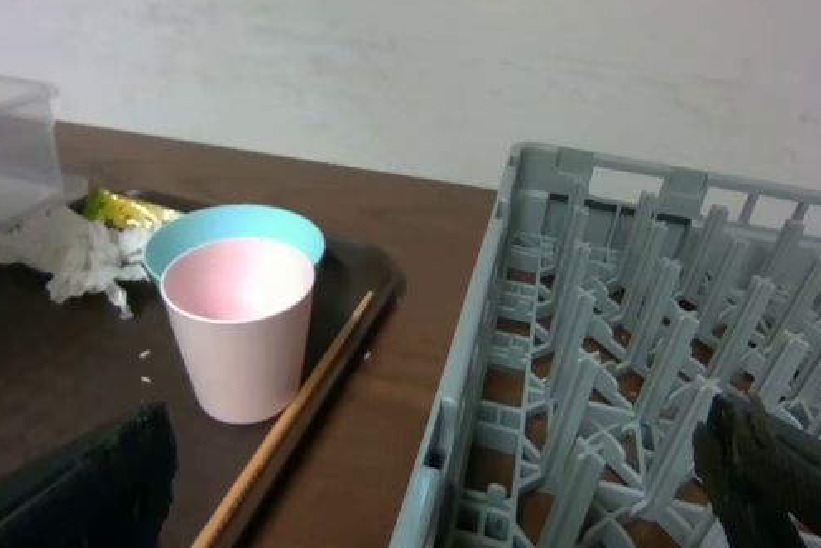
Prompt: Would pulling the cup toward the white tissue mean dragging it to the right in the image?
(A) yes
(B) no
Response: B

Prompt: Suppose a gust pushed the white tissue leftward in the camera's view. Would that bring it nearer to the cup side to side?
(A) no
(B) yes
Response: A

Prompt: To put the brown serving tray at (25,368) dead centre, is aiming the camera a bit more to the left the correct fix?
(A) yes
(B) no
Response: A

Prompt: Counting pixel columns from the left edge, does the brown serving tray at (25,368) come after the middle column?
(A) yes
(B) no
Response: B

